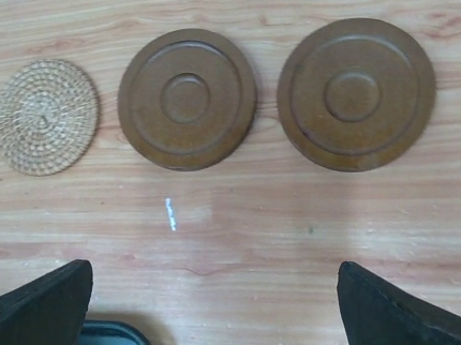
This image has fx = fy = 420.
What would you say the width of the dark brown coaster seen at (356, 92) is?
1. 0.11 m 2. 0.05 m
1
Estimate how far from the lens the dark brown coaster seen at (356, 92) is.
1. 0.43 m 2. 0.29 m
2
